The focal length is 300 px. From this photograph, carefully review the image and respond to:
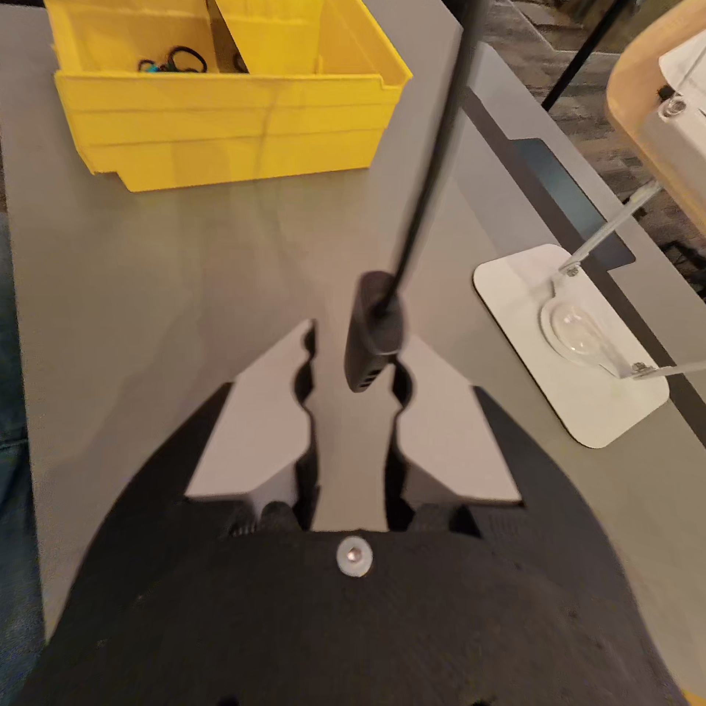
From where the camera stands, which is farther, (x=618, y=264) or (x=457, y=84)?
(x=618, y=264)

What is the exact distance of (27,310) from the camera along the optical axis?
22.9cm

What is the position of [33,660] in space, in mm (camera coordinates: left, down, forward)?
(202, 194, 187)

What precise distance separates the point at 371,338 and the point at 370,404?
165 millimetres

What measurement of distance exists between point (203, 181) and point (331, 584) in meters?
0.366

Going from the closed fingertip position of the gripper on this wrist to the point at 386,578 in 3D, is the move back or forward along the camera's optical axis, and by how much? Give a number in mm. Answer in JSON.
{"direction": "back", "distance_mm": 105}

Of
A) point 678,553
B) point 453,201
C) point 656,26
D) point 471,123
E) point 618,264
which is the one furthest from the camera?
point 471,123

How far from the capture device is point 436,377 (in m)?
0.097

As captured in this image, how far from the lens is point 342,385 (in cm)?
26.2

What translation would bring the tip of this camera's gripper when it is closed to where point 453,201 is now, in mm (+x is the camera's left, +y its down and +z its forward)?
(-131, -183, 234)

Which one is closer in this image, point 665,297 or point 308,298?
point 308,298

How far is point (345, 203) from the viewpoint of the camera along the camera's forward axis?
0.345m

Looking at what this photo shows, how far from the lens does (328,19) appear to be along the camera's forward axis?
36.2cm

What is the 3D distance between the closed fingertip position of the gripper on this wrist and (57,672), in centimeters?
13.3

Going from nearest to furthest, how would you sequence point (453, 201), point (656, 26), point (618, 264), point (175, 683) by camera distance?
point (175, 683) < point (656, 26) < point (453, 201) < point (618, 264)

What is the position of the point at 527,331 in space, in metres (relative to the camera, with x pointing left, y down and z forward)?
(-0.192, -0.023, 0.326)

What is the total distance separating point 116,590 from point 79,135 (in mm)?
320

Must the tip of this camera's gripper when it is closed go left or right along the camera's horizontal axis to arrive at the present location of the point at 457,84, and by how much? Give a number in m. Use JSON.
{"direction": "right", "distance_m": 0.021}

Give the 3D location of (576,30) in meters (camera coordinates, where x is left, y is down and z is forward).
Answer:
(-1.962, -2.830, 2.598)

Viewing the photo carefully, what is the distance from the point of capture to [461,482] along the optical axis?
0.215 ft

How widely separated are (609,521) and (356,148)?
453mm

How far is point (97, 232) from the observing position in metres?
0.266

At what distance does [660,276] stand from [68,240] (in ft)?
2.317

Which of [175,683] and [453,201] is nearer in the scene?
[175,683]

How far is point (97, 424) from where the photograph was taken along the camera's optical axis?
212 millimetres

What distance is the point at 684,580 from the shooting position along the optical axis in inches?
10.32

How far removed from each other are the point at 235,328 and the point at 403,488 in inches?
8.93
